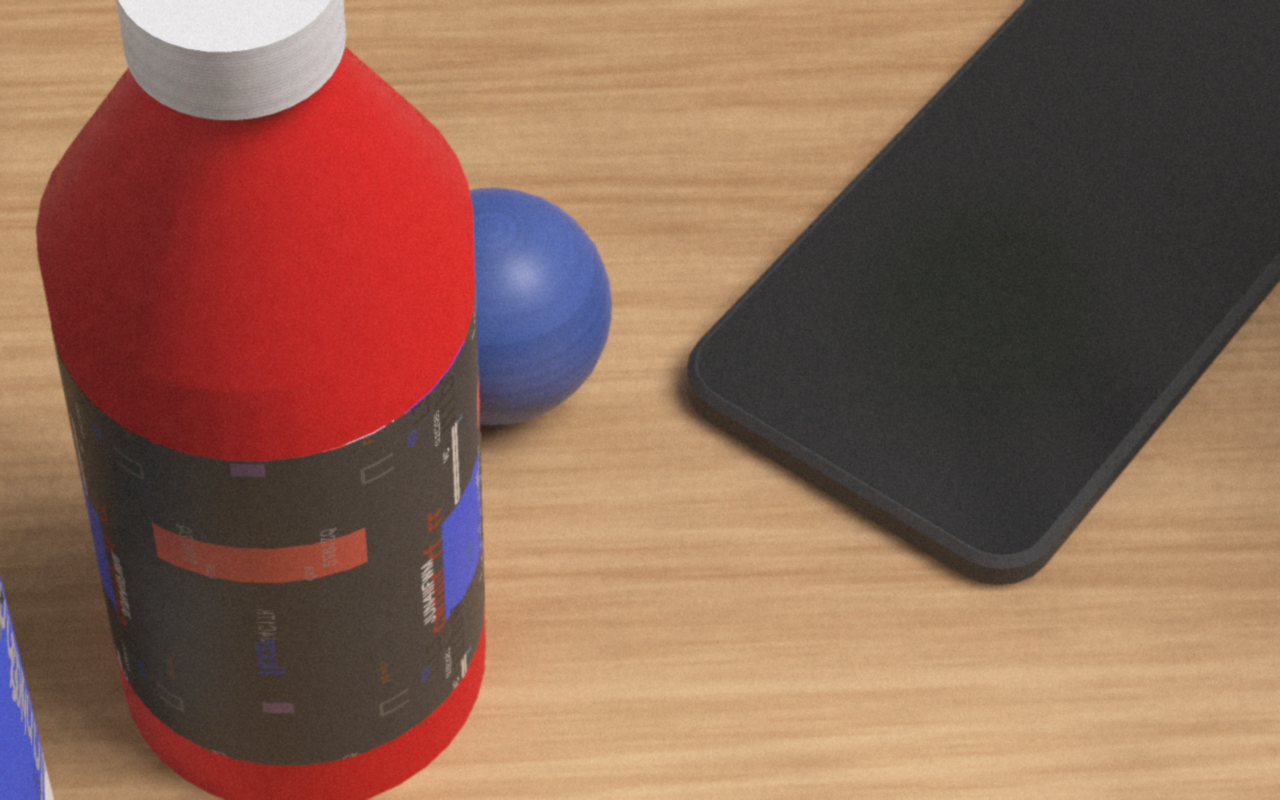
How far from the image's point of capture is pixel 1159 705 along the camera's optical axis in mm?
549

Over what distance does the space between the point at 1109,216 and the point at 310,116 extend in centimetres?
22.1

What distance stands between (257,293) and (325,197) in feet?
0.053

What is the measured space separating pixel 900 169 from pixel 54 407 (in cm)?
16.7

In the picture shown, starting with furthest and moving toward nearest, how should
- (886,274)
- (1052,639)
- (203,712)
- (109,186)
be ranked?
(886,274), (1052,639), (203,712), (109,186)

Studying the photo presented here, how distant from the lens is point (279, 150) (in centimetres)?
42.9

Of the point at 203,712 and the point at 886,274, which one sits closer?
the point at 203,712

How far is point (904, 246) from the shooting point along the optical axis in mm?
600

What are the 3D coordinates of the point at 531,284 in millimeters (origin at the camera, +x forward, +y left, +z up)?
(552, 19, 20)

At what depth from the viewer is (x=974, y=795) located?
537mm

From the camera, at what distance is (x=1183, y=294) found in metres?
0.595

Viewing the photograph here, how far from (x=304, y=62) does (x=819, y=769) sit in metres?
0.178

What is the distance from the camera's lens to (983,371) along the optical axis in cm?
58.2

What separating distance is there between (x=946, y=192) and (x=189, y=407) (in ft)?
0.683

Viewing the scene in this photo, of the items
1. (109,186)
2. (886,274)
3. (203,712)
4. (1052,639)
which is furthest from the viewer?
(886,274)

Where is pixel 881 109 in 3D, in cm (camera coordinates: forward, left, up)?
(63.3, -4.8, 5.8)

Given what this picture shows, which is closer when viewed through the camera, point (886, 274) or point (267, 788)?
point (267, 788)

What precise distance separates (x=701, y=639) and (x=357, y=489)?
107 millimetres

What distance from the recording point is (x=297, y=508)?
18.27 inches

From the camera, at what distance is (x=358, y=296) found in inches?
17.36

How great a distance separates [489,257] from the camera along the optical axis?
1.811ft

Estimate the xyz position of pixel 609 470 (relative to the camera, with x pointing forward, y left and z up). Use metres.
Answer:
(0.577, 0.006, -0.013)
